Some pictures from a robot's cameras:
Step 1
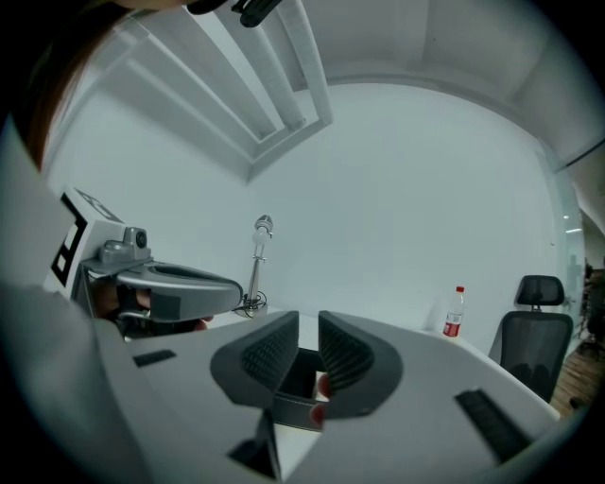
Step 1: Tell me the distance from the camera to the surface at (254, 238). 40.7 cm
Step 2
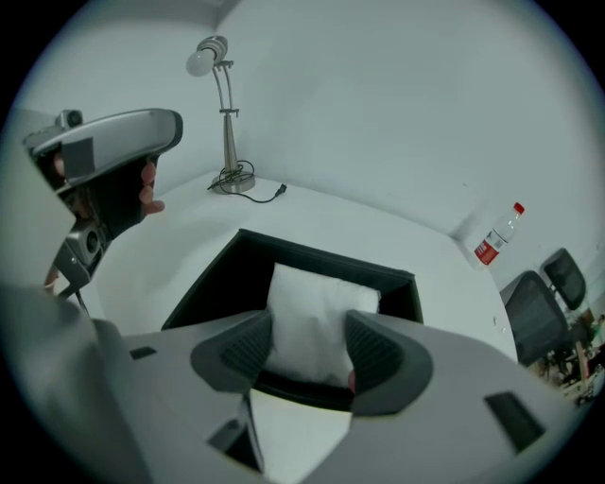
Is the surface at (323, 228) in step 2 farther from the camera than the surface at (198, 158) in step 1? no
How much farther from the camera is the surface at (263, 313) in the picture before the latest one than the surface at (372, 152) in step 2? 20.8 cm
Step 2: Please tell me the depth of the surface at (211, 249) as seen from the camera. 25.4 cm
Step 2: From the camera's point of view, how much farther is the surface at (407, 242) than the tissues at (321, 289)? 20.1 cm
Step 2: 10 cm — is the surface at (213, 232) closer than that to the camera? no
